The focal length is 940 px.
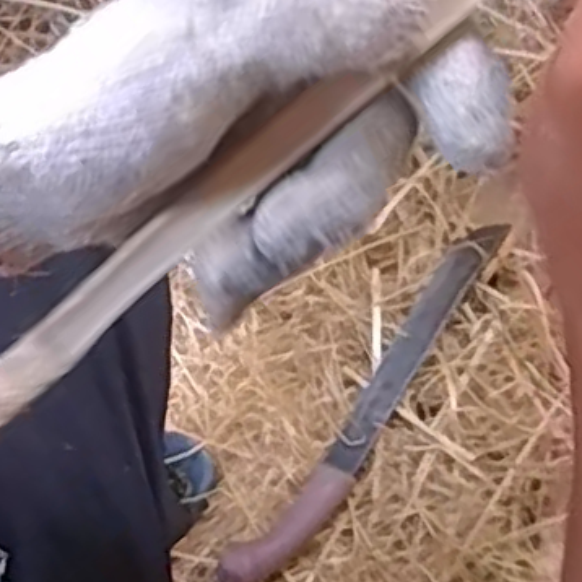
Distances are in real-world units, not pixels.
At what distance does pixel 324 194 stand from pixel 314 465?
0.619 metres

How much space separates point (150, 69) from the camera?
0.219 m

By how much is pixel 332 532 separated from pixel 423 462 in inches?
3.87

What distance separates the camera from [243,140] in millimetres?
259

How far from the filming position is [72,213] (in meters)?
0.251

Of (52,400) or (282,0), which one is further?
(52,400)

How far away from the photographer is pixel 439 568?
2.608 ft

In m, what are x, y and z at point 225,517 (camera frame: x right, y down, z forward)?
(-0.059, 0.201, 0.829)

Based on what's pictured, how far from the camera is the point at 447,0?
23.4 centimetres

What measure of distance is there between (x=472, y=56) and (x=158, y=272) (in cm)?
10.4

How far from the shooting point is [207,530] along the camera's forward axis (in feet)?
2.720

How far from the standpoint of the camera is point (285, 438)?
33.35 inches

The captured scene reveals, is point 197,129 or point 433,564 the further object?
point 433,564

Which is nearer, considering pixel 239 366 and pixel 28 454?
pixel 28 454

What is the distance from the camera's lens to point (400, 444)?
0.832 meters

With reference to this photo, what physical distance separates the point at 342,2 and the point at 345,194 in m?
0.048

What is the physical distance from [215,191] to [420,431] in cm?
60.4

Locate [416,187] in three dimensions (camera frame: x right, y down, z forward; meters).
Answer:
(0.122, -0.102, 0.965)

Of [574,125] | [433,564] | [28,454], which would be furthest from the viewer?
[433,564]

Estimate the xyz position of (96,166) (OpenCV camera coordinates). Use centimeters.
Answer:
(-4.8, -3.1, 23.1)

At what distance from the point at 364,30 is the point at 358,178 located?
0.039 meters

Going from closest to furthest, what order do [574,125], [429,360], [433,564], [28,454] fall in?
1. [574,125]
2. [28,454]
3. [433,564]
4. [429,360]

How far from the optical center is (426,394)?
861 millimetres
